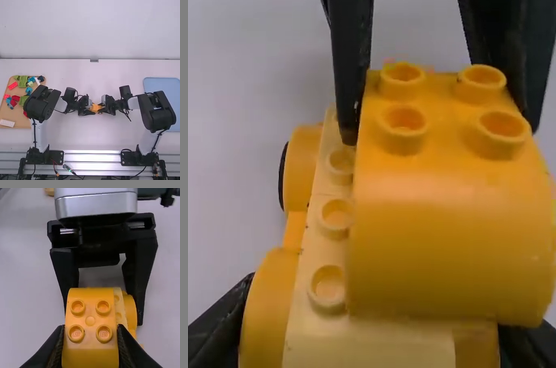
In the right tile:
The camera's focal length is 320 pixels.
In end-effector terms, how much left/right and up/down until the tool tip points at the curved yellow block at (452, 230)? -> To face the curved yellow block at (452, 230) head-on, the hand should translate 16 mm right and 43 mm up.
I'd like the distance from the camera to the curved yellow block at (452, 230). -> The curved yellow block at (452, 230) lies at roughly 50 mm from the camera.
